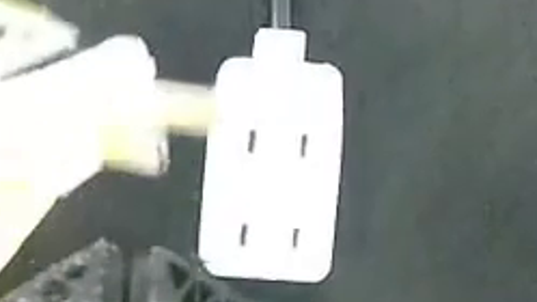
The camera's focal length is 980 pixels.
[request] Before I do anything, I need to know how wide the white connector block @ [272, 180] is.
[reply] Approximately 30 millimeters.
